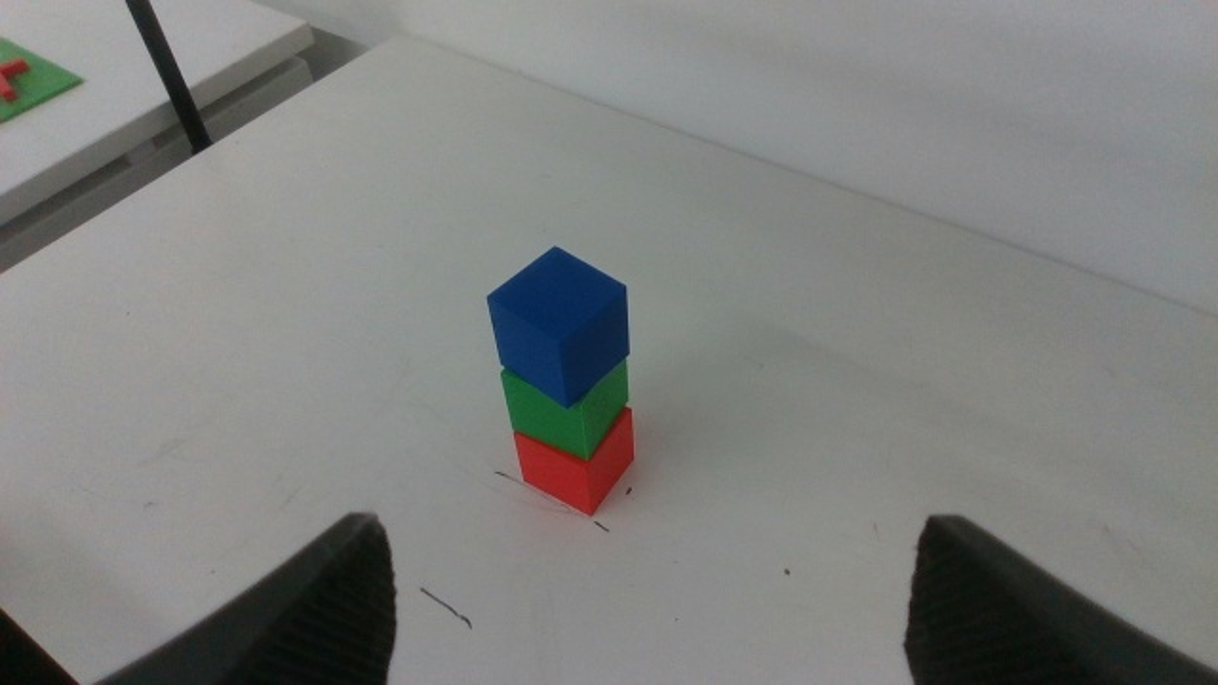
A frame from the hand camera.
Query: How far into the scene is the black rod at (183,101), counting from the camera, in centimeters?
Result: 79.2 cm
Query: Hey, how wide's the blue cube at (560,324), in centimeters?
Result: 6.9 cm
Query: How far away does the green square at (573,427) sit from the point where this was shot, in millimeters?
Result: 459 mm
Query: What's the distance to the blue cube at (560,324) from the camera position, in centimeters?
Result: 40.6 cm
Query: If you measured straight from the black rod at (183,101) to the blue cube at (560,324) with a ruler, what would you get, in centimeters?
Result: 57.3 cm
